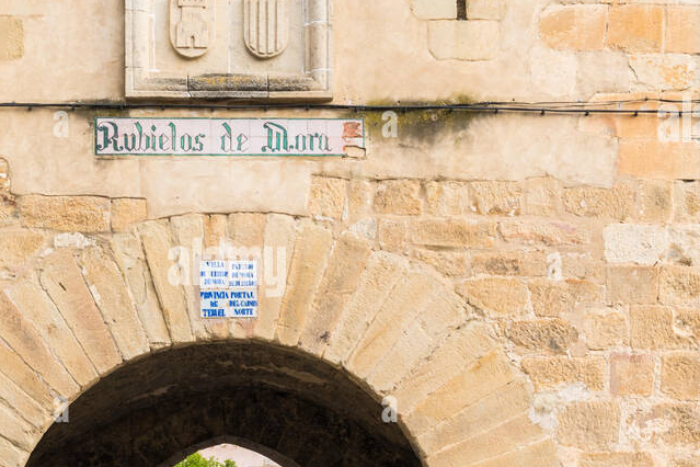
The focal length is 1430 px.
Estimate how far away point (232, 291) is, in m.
7.172
